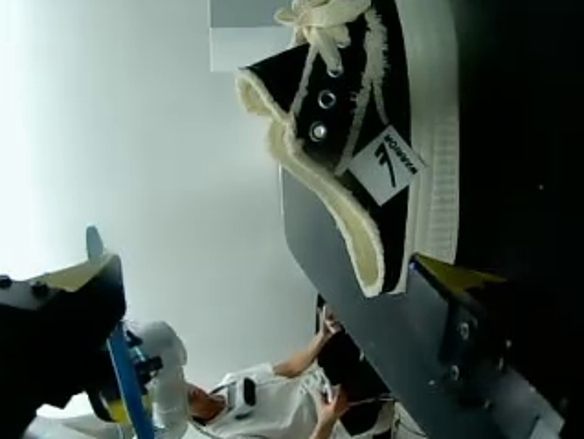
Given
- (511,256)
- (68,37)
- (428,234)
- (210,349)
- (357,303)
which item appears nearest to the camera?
(511,256)

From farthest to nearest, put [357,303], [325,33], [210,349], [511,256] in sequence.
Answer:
[210,349] → [357,303] → [325,33] → [511,256]

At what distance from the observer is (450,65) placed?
19.8cm

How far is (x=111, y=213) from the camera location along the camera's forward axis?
1.54m

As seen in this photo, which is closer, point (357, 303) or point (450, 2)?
point (450, 2)

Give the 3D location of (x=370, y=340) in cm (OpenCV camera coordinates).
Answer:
(8.4, 13.5, 40.4)

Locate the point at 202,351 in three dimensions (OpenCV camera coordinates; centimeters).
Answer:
(-41.1, 65.6, 176.9)

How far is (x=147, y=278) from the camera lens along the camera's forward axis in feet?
5.35

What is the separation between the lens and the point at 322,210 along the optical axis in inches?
21.67

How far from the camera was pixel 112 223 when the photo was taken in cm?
155.3

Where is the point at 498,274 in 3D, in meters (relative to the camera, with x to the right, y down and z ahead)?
(0.113, 0.036, 0.192)

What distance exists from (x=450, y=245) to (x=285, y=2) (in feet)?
1.12

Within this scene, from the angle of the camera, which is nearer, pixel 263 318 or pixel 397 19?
pixel 397 19

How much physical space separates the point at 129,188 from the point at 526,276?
1.60m

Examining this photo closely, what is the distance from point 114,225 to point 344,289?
1.36 m

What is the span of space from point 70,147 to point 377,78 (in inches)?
63.38

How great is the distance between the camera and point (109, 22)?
1373 mm

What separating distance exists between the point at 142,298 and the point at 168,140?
0.72 metres

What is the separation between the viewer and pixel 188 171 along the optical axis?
158.2 cm

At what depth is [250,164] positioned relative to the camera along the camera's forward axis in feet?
5.37

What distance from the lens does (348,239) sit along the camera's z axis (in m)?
0.29

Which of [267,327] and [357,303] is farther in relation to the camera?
[267,327]

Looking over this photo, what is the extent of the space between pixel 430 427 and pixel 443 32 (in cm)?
29.2
